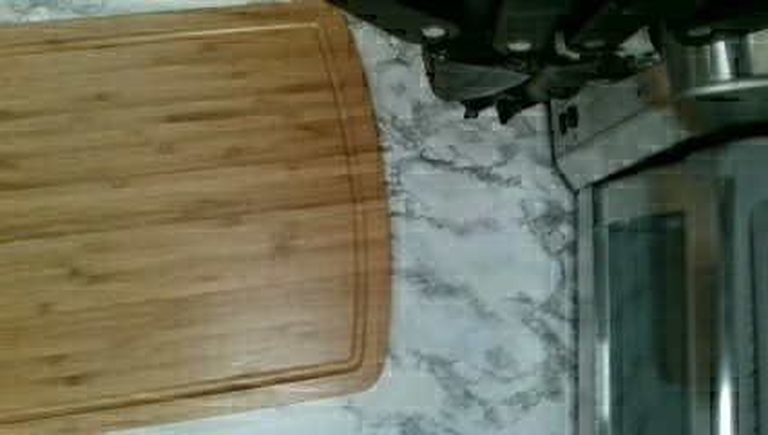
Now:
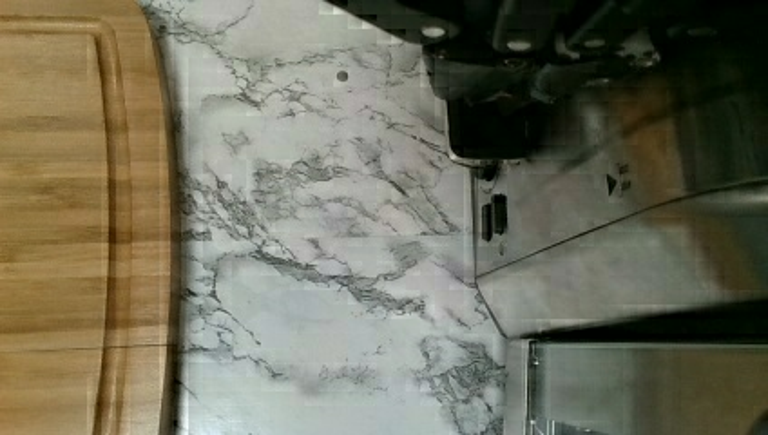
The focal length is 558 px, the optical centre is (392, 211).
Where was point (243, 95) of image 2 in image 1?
[398, 59]
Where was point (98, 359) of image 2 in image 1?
[351, 220]
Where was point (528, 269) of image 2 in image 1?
[592, 144]
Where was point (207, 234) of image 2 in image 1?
[390, 148]
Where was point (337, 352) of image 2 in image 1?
[474, 210]
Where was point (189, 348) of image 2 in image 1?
[391, 214]
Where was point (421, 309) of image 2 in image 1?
[519, 183]
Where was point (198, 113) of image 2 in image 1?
[374, 73]
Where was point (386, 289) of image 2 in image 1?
[497, 172]
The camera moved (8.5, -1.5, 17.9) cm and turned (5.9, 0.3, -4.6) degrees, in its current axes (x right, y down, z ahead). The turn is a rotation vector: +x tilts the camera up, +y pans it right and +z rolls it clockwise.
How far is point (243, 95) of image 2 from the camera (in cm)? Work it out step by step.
Match in image 1: (398, 59)
Lens distortion: small
Corrected for the turn = (398, 59) rotated by (-5.9, -0.3, 4.6) degrees = (405, 120)
Disparity in x = 405 - 243 = 162 px
Pixels from centre = 405 - 392 = 13 px
Depth = (focal length × move right - pixels from centre × move ahead) / disparity = (558 × 8.5 - 13 × 17.9) / 162 = (4743 - 232.7) / 162 = 4510.3 / 162 = 27.8 cm
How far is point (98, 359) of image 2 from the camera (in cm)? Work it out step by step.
Match in image 1: (351, 220)
Lens distortion: small
Corrected for the turn = (351, 220) rotated by (-5.9, -0.3, 4.6) degrees = (345, 274)
Disparity in x = 345 - 98 = 247 px
Pixels from centre = 345 - 392 = -47 px
Depth = (focal length × move right - pixels from centre × move ahead) / disparity = (558 × 8.5 - (-47) × 17.9) / 247 = (4743 - (-841.3)) / 247 = 5584.3 / 247 = 22.6 cm
